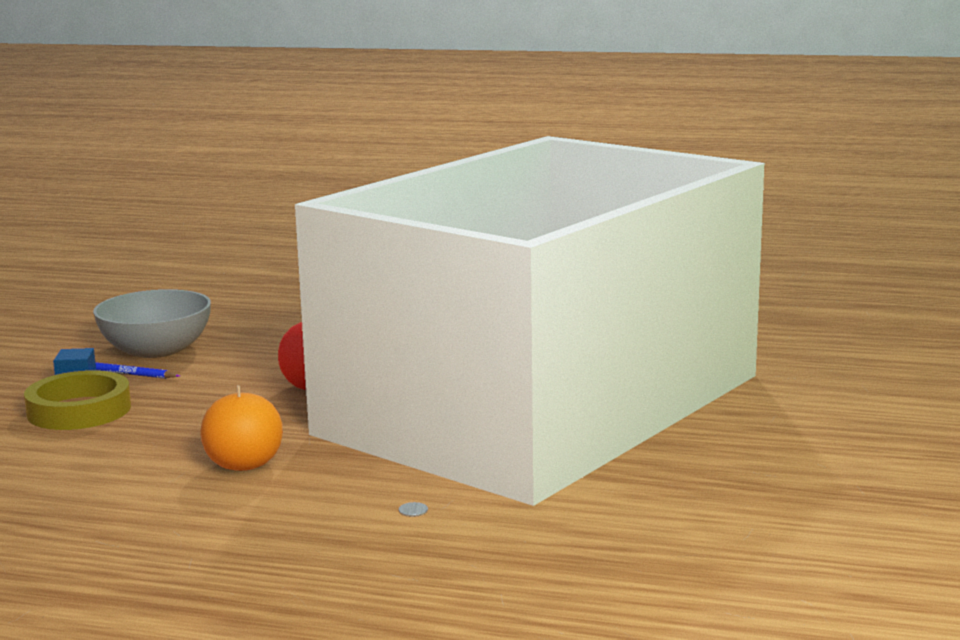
larger camera distance the coin at pixel (413, 509) or the bowl at pixel (153, 310)	The bowl.
proximity winner the pen at pixel (135, 371) vs the spot at (443, 388)	The spot at (443, 388).
nearest pick (the spot at (53, 443), the spot at (934, 77))	The spot at (53, 443).
the spot at (486, 381) observed depth	1.18 metres.
true distance the coin at pixel (413, 509) to the bowl at pixel (153, 310)	0.57 metres.
